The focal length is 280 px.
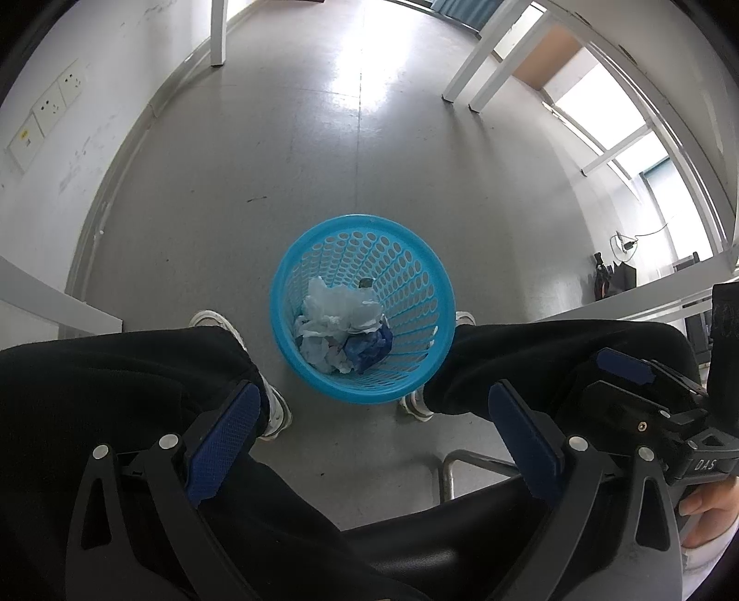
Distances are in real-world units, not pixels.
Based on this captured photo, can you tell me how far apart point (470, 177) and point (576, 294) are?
0.632 meters

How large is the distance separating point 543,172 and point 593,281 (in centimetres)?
58.0

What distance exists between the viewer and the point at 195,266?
1.764ft

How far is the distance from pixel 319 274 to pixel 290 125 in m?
0.546

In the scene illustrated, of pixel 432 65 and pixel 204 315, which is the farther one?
pixel 432 65

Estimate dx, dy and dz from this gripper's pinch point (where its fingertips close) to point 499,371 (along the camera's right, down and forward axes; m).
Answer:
(0.179, 0.056, 0.238)

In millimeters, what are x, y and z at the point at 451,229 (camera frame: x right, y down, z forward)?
(229, -225, 783)

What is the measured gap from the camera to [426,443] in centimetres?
60.3

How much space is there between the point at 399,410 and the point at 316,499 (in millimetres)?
277

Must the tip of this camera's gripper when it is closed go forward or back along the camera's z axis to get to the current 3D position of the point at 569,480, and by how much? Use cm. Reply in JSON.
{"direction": "back", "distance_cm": 7.9}

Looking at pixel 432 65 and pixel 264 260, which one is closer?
pixel 264 260

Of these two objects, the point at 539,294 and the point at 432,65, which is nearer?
the point at 539,294

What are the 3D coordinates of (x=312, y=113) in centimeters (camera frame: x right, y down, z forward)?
(-19.5, -61.9, 74.6)

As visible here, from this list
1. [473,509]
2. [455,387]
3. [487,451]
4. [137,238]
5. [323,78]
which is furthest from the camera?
[323,78]

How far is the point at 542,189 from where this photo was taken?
104.6cm

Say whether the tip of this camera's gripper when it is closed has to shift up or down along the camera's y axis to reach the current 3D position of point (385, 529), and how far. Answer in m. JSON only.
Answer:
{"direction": "down", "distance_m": 0.167}

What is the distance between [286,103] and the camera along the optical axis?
72.8cm

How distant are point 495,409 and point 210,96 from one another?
1115 mm

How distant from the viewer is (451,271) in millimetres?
743

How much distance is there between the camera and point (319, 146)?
71.8 cm

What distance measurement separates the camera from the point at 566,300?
0.902 metres

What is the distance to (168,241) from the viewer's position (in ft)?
1.727

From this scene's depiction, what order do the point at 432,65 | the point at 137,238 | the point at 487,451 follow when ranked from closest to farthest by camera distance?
the point at 137,238 → the point at 487,451 → the point at 432,65

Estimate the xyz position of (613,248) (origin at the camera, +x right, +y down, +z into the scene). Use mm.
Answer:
(1449, -353, 1230)

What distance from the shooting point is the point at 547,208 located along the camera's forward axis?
1.012 metres

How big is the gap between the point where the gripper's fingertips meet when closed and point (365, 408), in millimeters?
488

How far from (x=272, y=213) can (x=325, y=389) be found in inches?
18.60
